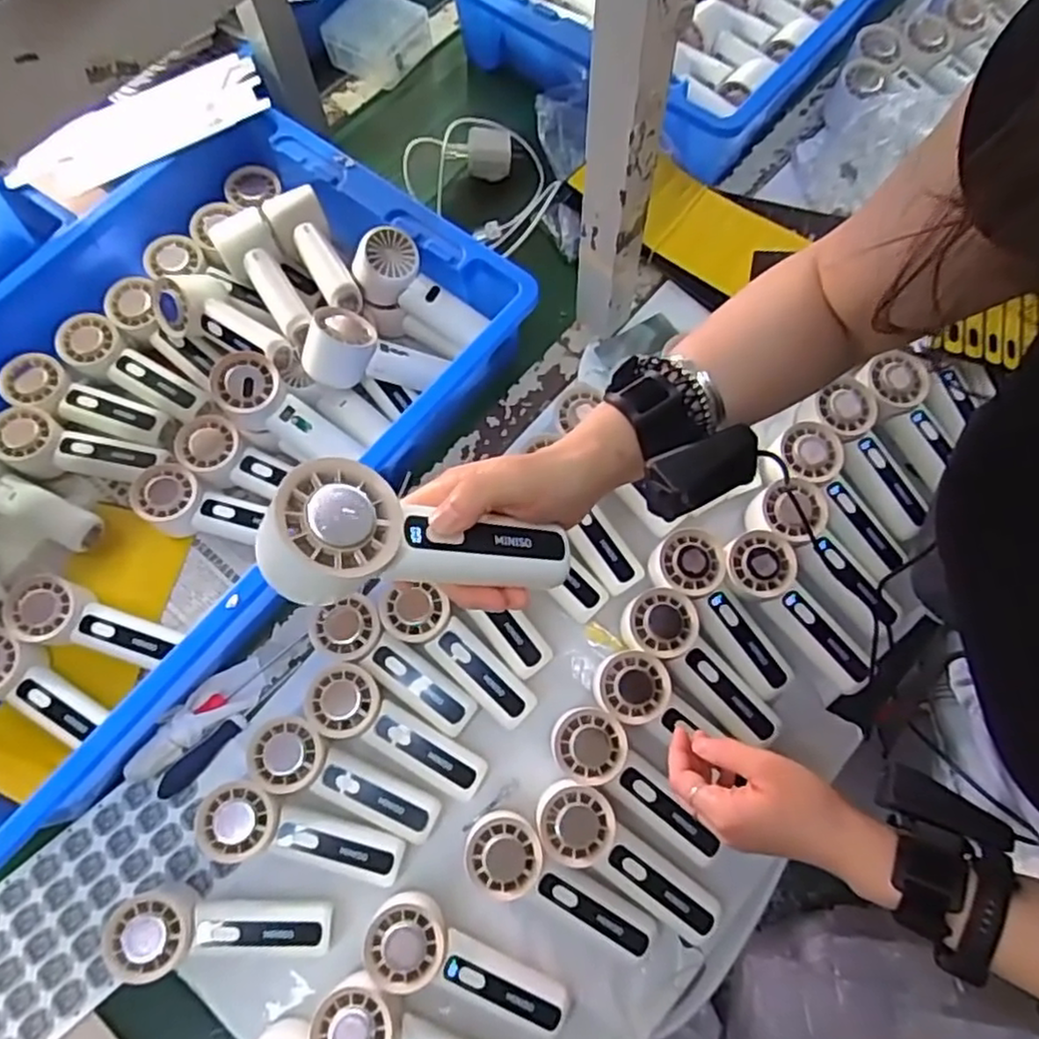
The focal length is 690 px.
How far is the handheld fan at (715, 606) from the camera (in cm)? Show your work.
Endpoints: (662, 539), (791, 680)
Real size ≈ 16.3 cm
Size in pixels = √((791 − 662)² + (680 − 539)²) = 191 px
Depth = focal length × real size / size in pixels = 690 × 16.3 / 191 = 58.9 cm
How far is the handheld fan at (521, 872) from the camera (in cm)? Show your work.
Endpoints: (473, 825), (640, 957)
Real size ≈ 16.2 cm
Size in pixels = √((640 − 473)² + (957 − 825)²) = 213 px
Depth = focal length × real size / size in pixels = 690 × 16.2 / 213 = 52.5 cm
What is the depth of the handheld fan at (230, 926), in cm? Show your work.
Endpoints: (100, 944), (332, 906)
Real size ≈ 17.5 cm
Size in pixels = √((332 − 100)² + (944 − 906)²) = 235 px
Depth = focal length × real size / size in pixels = 690 × 17.5 / 235 = 51.4 cm
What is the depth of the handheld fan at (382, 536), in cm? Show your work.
Endpoints: (255, 554), (564, 532)
Real size ≈ 15.3 cm
Size in pixels = √((564 − 255)² + (554 − 532)²) = 310 px
Depth = focal length × real size / size in pixels = 690 × 15.3 / 310 = 34.1 cm
